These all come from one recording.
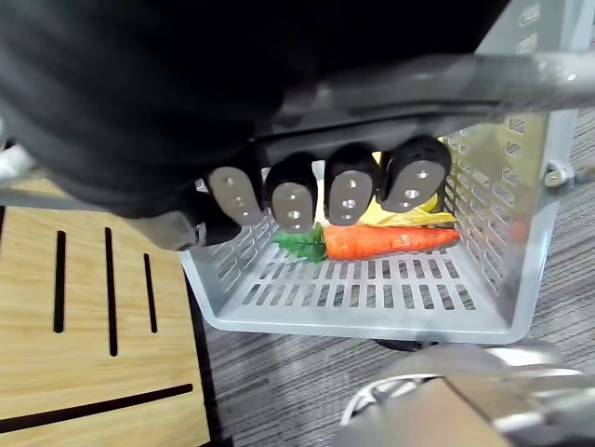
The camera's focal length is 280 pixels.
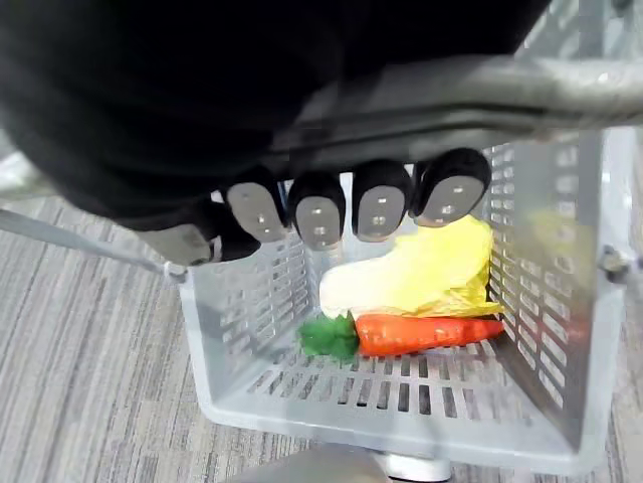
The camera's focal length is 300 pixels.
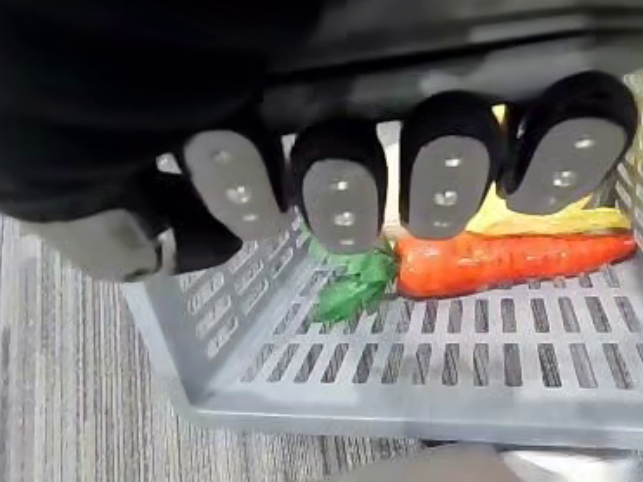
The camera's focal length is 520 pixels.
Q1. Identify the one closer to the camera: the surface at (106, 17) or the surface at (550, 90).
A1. the surface at (106, 17)

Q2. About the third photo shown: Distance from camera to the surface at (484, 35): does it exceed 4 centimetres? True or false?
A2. true

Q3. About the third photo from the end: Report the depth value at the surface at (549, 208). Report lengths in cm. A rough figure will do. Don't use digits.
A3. seventeen centimetres

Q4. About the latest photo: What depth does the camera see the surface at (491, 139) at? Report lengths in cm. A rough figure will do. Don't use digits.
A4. eight centimetres

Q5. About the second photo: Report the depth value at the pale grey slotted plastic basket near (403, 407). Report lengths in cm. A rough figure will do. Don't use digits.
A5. twenty-four centimetres

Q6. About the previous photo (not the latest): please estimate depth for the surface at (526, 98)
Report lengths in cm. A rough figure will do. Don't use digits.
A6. six centimetres

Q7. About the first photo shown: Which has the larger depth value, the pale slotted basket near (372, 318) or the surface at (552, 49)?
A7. the pale slotted basket near (372, 318)

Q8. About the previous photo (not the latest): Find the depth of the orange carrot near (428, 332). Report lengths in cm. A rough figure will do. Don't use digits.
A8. thirty-one centimetres

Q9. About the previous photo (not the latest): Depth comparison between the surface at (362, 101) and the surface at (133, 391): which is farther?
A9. the surface at (133, 391)

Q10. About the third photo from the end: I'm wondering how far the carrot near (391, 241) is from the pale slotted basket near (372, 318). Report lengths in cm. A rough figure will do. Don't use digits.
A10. eleven centimetres

